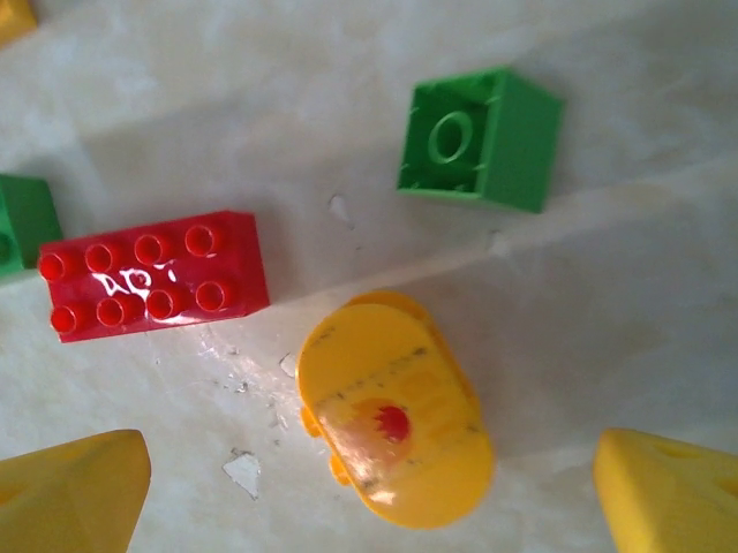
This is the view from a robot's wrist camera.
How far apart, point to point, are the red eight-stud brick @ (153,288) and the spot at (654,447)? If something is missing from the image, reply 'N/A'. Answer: 12.9 centimetres.
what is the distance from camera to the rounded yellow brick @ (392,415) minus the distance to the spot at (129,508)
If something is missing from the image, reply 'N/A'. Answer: 2.9 centimetres.
